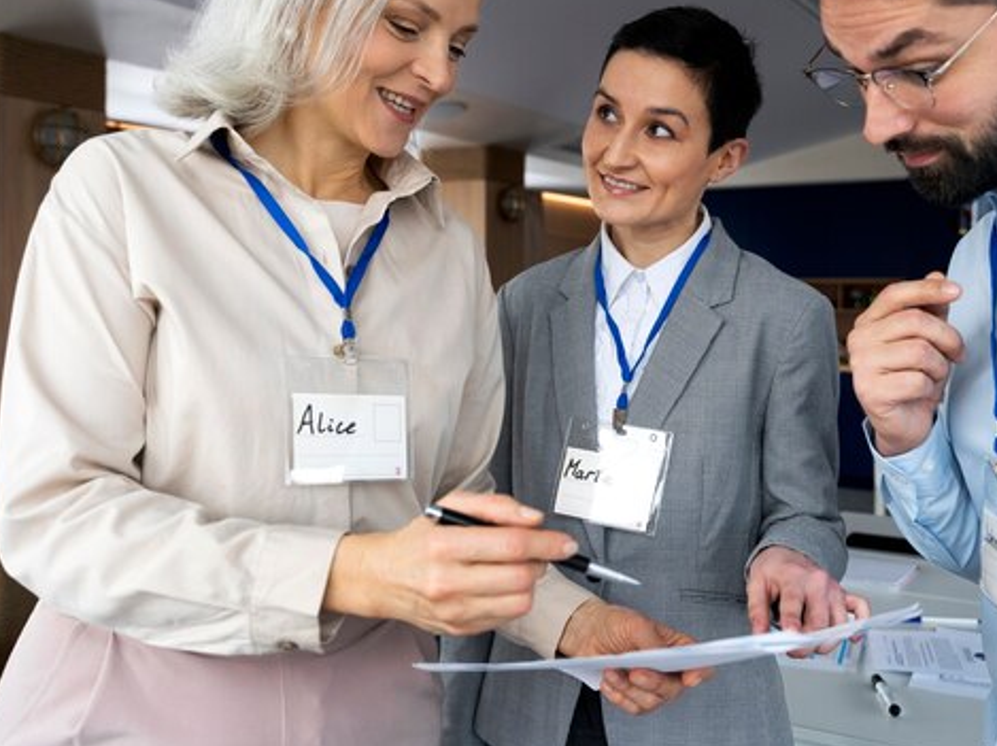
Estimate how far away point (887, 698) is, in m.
2.23
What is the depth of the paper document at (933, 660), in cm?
249.6
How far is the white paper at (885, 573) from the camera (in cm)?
317.2
